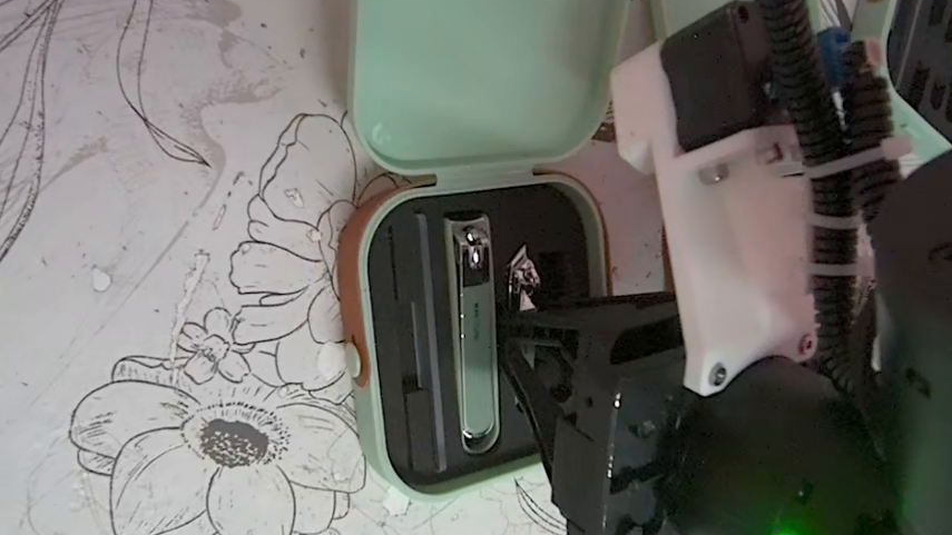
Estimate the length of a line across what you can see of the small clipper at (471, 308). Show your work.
Physical size ≈ 8.4 cm
Edges: (467, 216), (478, 453)
Apparent size = √((478 − 467)² + (453 − 216)²) = 237 px
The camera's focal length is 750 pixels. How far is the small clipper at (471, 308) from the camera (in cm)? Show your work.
Depth = focal length × physical size / apparent size = 750 × 8.4 / 237 = 26.6 cm
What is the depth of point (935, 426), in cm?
11.6
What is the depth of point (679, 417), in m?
0.206
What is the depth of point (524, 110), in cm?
27.6
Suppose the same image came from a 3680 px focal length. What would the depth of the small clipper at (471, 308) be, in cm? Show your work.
Depth = focal length × physical size / apparent size = 3680 × 8.4 / 237 = 130.4 cm
